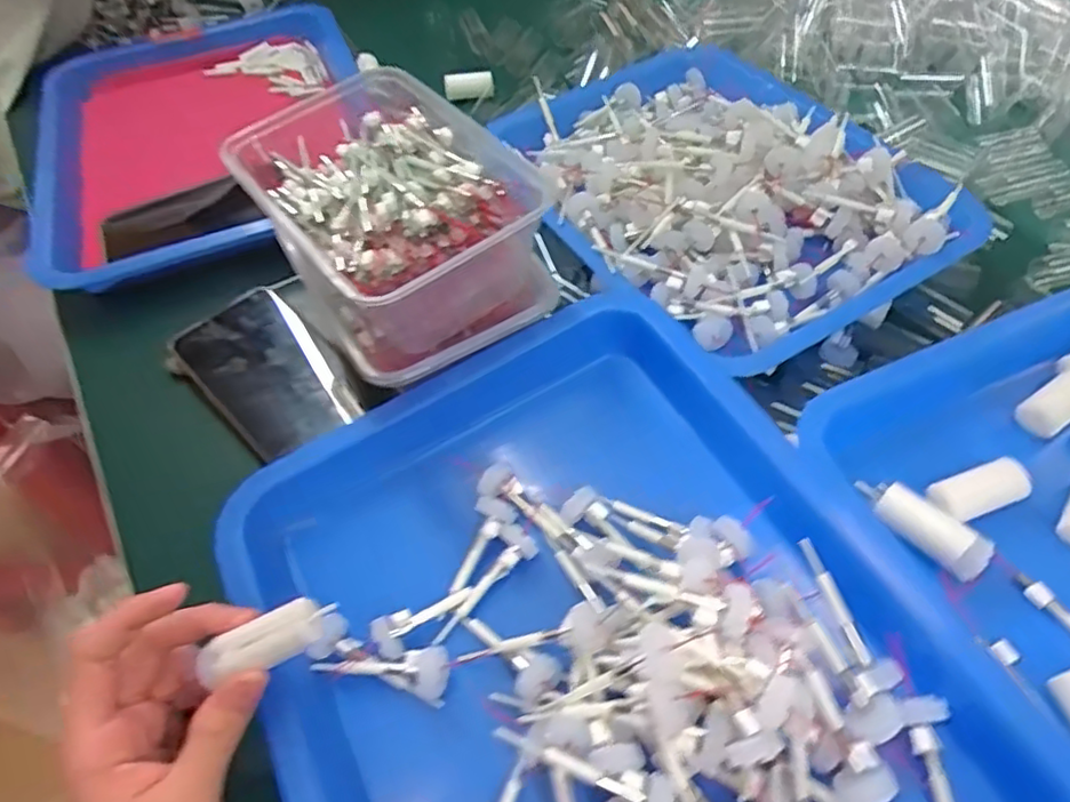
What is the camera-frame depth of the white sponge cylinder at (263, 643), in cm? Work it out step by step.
Edge pixels: (195, 673), (333, 608)
Real size parallel to the image plane: about 6.1 cm
Size in pixels = sqrt((333 - 195)^2 + (673 - 608)^2) = 153 px
Focal length: about 710 px
Depth = focal length * real size / size in pixels = 710 * 6.1 / 153 = 28.3 cm
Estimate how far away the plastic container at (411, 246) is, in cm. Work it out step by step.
Edge pixels: (335, 84), (486, 346)
Real size parallel to the image plane: about 17.4 cm
Size in pixels = sqrt((486 - 335)^2 + (346 - 84)^2) = 302 px
Depth = focal length * real size / size in pixels = 710 * 17.4 / 302 = 40.9 cm
